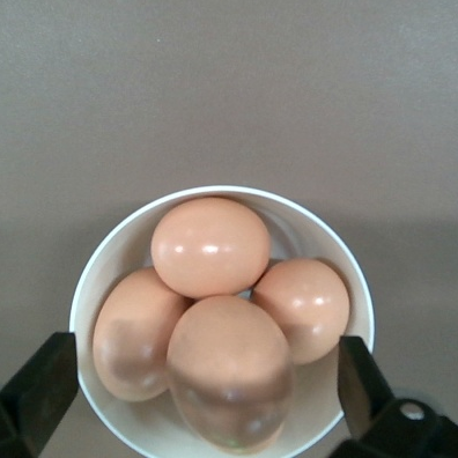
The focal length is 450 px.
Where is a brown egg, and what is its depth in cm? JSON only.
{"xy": [229, 364], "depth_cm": 14.8}
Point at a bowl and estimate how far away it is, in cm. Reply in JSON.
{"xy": [149, 426], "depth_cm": 18.4}
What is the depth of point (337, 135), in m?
0.213
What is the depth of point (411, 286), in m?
0.222
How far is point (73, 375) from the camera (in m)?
0.148
